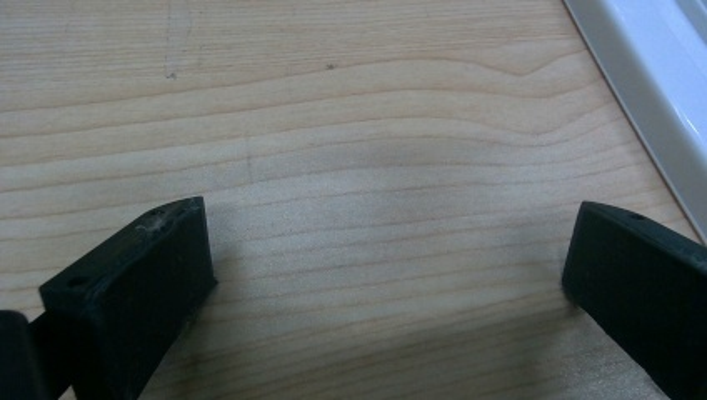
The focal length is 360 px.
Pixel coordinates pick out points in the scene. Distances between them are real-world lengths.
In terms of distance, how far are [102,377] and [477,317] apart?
0.081m

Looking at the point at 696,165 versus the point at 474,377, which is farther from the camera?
the point at 696,165

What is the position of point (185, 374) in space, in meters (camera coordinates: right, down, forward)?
(-0.041, 0.042, 0.088)

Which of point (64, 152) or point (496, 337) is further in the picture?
point (64, 152)

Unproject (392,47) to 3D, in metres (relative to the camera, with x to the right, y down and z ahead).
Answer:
(0.014, -0.056, 0.132)

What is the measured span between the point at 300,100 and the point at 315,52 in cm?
2.2

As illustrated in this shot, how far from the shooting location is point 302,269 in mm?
98

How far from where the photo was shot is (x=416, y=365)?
0.089 m

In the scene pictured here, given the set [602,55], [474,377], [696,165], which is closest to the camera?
[474,377]

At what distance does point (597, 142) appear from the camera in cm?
11.5

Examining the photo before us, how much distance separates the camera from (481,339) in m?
0.091

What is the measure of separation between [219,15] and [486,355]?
147 mm

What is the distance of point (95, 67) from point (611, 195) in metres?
0.176

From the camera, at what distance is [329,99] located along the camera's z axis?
0.122 meters

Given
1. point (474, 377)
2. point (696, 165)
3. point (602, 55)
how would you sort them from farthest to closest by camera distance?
1. point (602, 55)
2. point (696, 165)
3. point (474, 377)

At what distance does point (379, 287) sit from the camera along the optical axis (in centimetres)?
9.6

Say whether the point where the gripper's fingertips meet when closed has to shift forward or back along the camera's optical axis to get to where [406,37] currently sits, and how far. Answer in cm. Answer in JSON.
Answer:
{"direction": "forward", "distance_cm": 2.0}

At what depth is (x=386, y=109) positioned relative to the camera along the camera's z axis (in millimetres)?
120

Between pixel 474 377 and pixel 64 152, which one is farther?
pixel 64 152

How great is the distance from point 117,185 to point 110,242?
5.0cm

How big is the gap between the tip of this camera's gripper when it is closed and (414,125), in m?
0.033

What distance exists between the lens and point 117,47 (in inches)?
5.18

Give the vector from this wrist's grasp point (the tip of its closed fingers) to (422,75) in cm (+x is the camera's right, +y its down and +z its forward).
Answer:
(1.5, -5.1, 1.3)

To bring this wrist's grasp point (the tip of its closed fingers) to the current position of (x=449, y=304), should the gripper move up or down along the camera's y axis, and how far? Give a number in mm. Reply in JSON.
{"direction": "down", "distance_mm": 20}

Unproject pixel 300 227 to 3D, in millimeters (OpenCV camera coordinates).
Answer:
(-15, 8, 103)

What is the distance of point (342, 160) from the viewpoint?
0.112m

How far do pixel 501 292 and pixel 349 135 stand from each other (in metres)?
0.064
